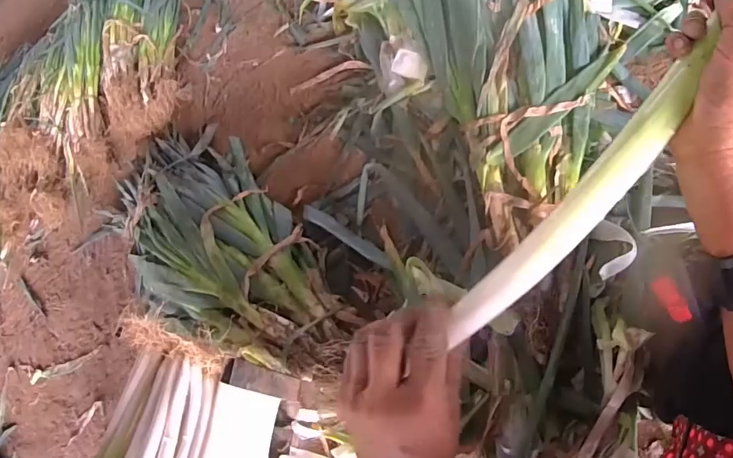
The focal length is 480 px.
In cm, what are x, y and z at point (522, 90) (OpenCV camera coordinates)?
(28.4, -25.5, 82.9)

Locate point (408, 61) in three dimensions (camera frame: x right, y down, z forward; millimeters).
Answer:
(83, -357, 986)

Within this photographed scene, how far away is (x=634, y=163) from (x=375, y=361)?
0.19 meters

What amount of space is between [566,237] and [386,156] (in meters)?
0.77

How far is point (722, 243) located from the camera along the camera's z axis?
222mm

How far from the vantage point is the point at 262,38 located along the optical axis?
1429mm

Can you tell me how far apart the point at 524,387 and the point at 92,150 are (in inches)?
59.92

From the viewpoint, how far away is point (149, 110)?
1.42 metres

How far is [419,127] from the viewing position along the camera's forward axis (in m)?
0.98

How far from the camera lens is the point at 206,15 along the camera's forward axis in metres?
1.64

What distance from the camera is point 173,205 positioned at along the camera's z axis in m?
1.06

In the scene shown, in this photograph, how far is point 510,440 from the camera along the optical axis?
671 mm

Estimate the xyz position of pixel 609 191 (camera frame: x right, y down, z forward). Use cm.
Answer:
(14.1, -2.0, 25.4)

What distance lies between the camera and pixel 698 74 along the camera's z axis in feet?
0.75

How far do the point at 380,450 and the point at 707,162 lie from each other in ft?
0.86

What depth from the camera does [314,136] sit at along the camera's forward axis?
1.14 m
